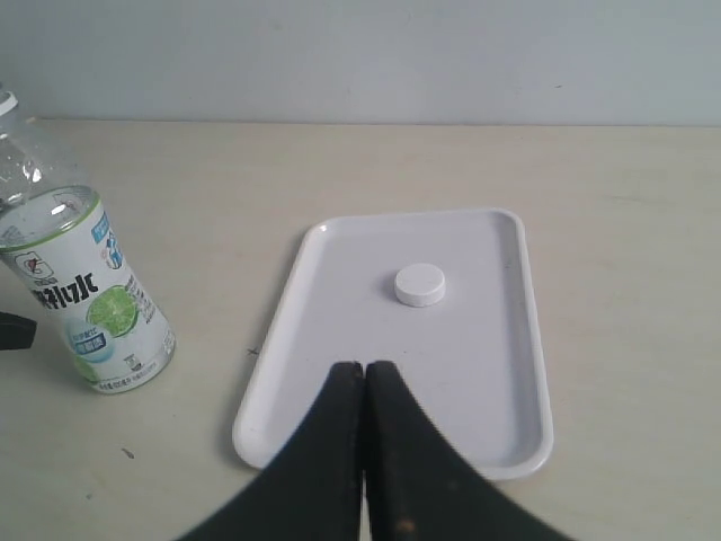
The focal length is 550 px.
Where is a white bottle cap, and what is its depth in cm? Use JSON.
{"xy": [421, 281], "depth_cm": 43.7}
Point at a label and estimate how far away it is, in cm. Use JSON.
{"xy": [118, 337], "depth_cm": 38.4}
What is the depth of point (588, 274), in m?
0.436
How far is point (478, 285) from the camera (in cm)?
44.0
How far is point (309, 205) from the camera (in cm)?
58.4
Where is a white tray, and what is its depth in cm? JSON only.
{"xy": [466, 354], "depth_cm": 38.8}
